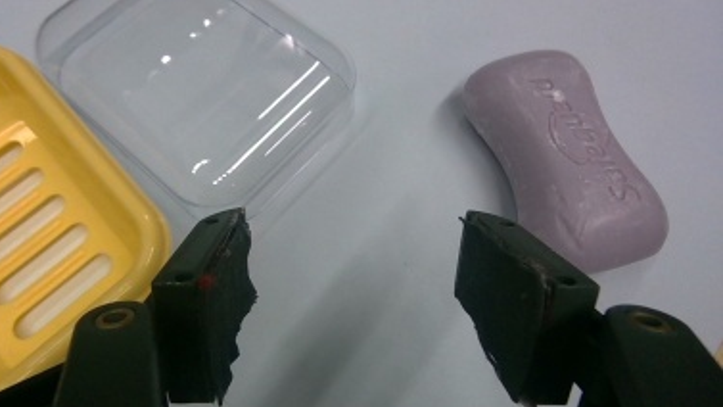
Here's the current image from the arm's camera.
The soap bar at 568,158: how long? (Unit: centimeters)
8.9cm
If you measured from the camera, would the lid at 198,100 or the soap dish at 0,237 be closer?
The soap dish
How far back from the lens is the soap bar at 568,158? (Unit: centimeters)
14.7cm
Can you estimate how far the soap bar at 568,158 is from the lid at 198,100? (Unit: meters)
0.157m
